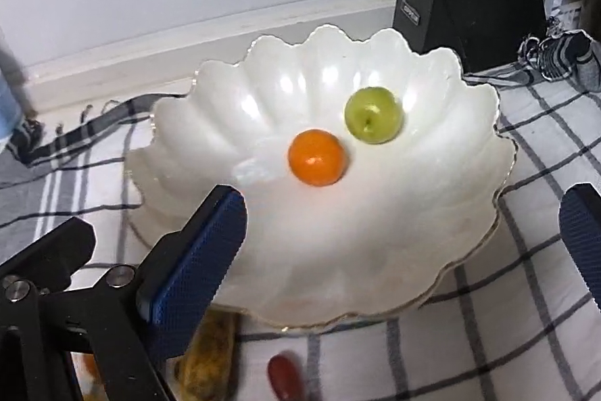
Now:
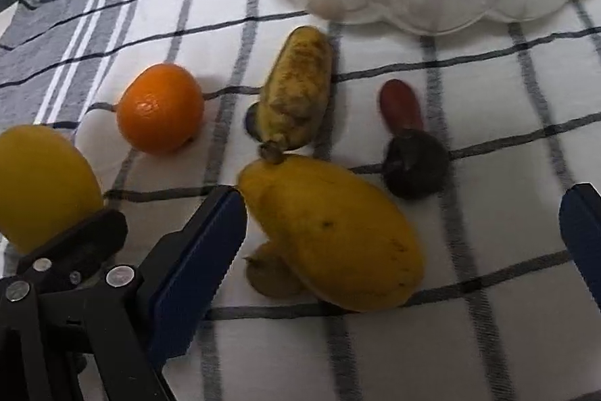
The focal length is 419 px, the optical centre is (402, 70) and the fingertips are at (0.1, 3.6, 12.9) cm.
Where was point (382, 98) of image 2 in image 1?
[271, 371]
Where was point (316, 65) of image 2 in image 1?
[218, 348]
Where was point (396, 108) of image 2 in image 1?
[280, 382]
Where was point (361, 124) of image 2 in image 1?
[258, 381]
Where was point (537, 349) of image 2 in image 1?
out of view
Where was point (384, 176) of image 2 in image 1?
out of view
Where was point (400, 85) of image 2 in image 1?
[285, 359]
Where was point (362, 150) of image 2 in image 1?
out of view
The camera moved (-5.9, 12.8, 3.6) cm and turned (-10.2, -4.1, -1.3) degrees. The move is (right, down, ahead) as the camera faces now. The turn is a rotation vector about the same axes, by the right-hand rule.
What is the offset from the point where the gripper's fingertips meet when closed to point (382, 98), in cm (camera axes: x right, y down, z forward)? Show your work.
Same point in image 1: (271, 371)
Lens distortion: too large to triangulate
Depth ≈ 19.2 cm
Right of the camera = (x - centre x) · depth / focal length = (382 - 402) · 19.2 / 419 = -0.9 cm
Down from the camera = (y - centre y) · depth / focal length = (98 - 70) · 19.2 / 419 = 1.3 cm
From the fingertips = (right, down, depth) - fingertips = (-0.9, 1.3, 19.2) - (0.1, 3.6, 12.9) = (-1.0, -2.3, 6.3) cm
Would the fingertips close on that exact spot? no
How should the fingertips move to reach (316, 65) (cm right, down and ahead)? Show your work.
Same point in image 1: (218, 348)
Lens distortion: too large to triangulate
Depth ≈ 19.1 cm
Right of the camera = (x - centre x) · depth / focal length = (316 - 402) · 19.1 / 419 = -3.9 cm
Down from the camera = (y - centre y) · depth / focal length = (65 - 70) · 19.1 / 419 = -0.2 cm
From the fingertips = (right, down, depth) - fingertips = (-3.9, -0.2, 19.1) - (0.1, 3.6, 12.9) = (-4.0, -3.8, 6.2) cm
Would the fingertips close on that exact spot? no
